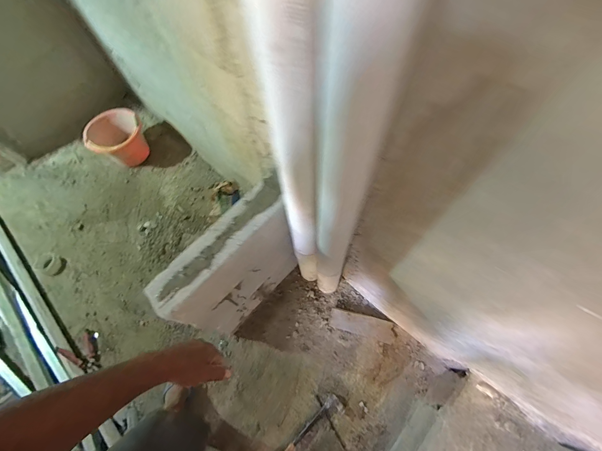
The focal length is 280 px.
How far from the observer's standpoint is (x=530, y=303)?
479 mm

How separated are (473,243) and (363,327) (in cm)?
81.9

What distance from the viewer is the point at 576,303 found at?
0.403 meters

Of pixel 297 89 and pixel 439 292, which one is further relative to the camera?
pixel 439 292

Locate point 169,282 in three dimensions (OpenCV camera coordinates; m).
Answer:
(-0.323, 0.140, 0.696)

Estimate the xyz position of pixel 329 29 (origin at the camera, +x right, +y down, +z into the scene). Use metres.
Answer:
(0.026, -0.184, 0.266)

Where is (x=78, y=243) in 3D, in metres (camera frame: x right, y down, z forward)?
(-1.119, 0.089, 1.426)

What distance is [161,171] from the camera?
1562mm

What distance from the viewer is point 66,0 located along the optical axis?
4.287ft

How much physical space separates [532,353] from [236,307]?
2.774 feet

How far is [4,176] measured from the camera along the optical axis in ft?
5.321

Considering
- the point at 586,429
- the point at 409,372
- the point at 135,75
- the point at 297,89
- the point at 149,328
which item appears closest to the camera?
the point at 297,89

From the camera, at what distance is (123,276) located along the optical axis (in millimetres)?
1346

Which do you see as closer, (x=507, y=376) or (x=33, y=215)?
(x=507, y=376)

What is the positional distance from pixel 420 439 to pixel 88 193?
6.109ft

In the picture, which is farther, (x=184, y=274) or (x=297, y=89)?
(x=184, y=274)

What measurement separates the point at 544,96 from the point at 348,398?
1.152m

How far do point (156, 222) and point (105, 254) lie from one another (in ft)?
0.905

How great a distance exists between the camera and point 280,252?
3.336ft

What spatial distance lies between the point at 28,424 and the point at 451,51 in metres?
0.572

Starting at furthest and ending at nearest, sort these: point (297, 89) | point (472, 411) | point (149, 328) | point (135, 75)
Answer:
point (135, 75) → point (149, 328) → point (472, 411) → point (297, 89)

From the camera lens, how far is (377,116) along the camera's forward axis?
0.348m

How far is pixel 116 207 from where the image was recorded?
149.5 cm
